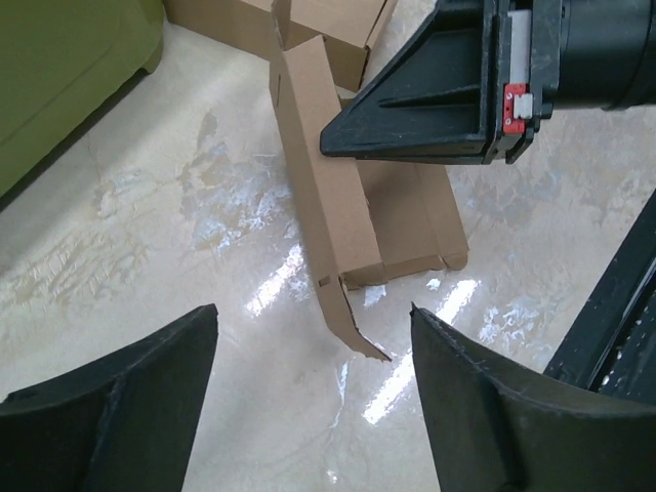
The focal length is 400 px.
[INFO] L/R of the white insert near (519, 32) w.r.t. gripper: right
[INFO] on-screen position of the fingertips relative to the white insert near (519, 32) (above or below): below
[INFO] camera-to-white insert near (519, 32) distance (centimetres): 15
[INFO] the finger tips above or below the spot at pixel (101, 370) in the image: above
